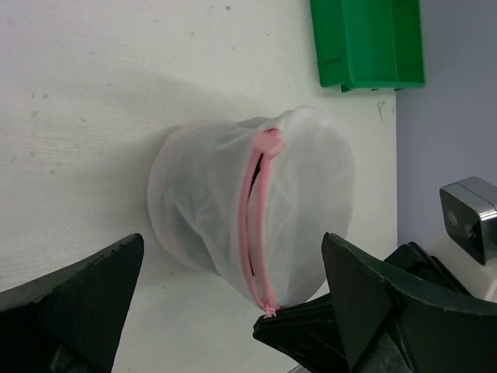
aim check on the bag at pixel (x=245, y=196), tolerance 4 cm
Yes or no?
yes
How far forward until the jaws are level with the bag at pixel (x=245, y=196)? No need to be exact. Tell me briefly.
Roughly 4 cm.
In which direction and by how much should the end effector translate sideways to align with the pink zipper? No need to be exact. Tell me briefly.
About 2 cm right.
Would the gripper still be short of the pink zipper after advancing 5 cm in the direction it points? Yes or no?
yes
